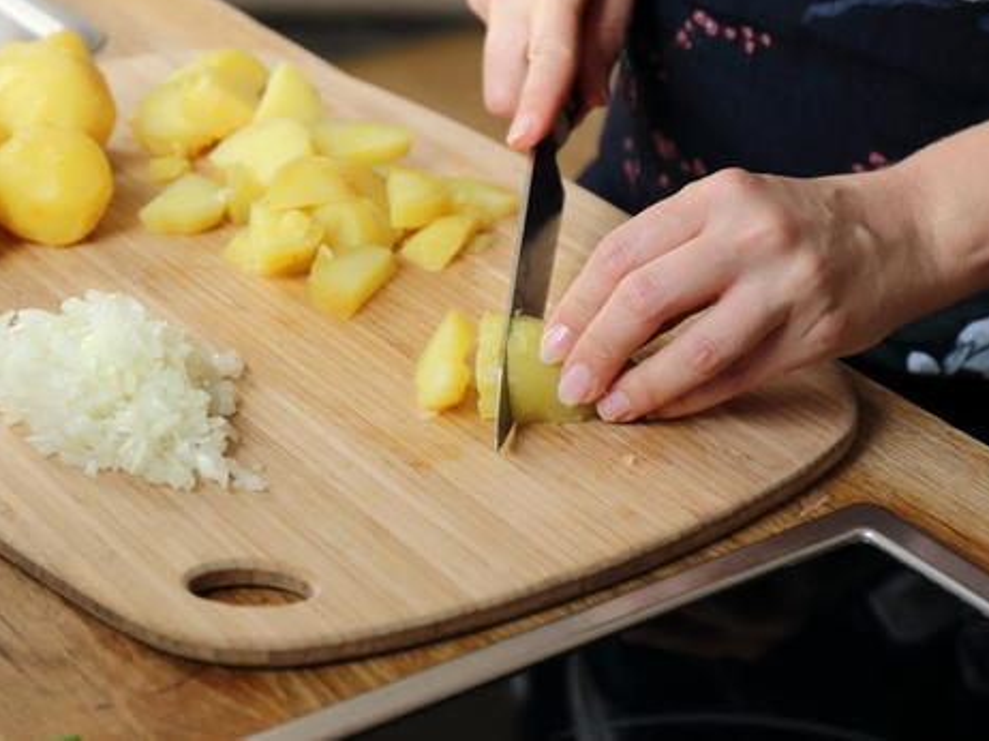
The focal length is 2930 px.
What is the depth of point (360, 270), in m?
1.20
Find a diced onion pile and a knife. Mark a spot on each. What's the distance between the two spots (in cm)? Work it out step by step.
Diced onion pile: at (103, 388), depth ≈ 109.9 cm
Knife: at (536, 245), depth ≈ 116.7 cm
Difference across the image ≈ 17.5 cm
Depth difference = 116.7 − 109.9 = 6.8 cm
Straight-line distance = √(difference across the image² + depth difference²) = √(17.5² + 6.8²) = 18.8 cm
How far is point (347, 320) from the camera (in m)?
1.19
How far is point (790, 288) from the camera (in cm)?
109.8
